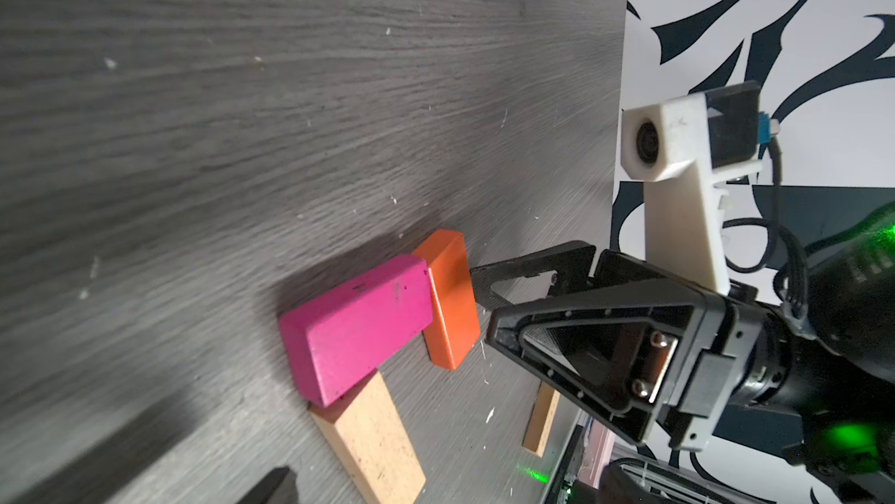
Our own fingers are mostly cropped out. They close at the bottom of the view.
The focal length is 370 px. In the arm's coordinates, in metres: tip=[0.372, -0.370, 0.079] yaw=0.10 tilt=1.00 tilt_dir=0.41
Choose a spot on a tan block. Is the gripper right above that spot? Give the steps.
Tan block: pixel (361, 425)
Where the gripper would land: (302, 418)
Error right in the image ≈ 0.016 m
Error up in the image ≈ -0.007 m
Image right, in the arm's axes = (cos(yaw), sin(yaw)) = (cos(0.10), sin(0.10)) = (0.995, 0.100)
Image up, in the arm's axes = (-sin(yaw), cos(yaw)) = (-0.100, 0.995)
Move = error right × image right + error up × image up = 0.016 × (0.995, 0.100) + (-0.007) × (-0.100, 0.995) = (0.017, -0.005) m
Goal = tip + move = (0.372, -0.370) + (0.017, -0.005) = (0.389, -0.375) m
Distance to move = √(0.017² + (-0.005)²) = 0.018 m
Lined up (within 0.02 m)? 0.018 < 0.02, so yes
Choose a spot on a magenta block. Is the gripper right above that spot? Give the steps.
Magenta block: pixel (342, 332)
Where the gripper would land: (302, 418)
Error right in the image ≈ 0.008 m
Error up in the image ≈ 0.030 m
Image right, in the arm's axes = (cos(yaw), sin(yaw)) = (cos(0.10), sin(0.10)) = (0.995, 0.100)
Image up, in the arm's axes = (-sin(yaw), cos(yaw)) = (-0.100, 0.995)
Move = error right × image right + error up × image up = 0.008 × (0.995, 0.100) + 0.030 × (-0.100, 0.995) = (0.005, 0.031) m
Goal = tip + move = (0.372, -0.370) + (0.005, 0.031) = (0.377, -0.339) m
Distance to move = √(0.005² + 0.031²) = 0.031 m
Lined up (within 0.02 m)? 0.031 ≥ 0.02, so no
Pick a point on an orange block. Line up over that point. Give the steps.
Orange block: pixel (452, 334)
Where the gripper would land: (302, 418)
Error right in the image ≈ 0.071 m
Error up in the image ≈ 0.011 m
Image right, in the arm's axes = (cos(yaw), sin(yaw)) = (cos(0.10), sin(0.10)) = (0.995, 0.100)
Image up, in the arm's axes = (-sin(yaw), cos(yaw)) = (-0.100, 0.995)
Move = error right × image right + error up × image up = 0.071 × (0.995, 0.100) + 0.011 × (-0.100, 0.995) = (0.070, 0.018) m
Goal = tip + move = (0.372, -0.370) + (0.070, 0.018) = (0.442, -0.352) m
Distance to move = √(0.070² + 0.018²) = 0.072 m
Lined up before the move (within 0.02 m)? 0.072 ≥ 0.02, so no
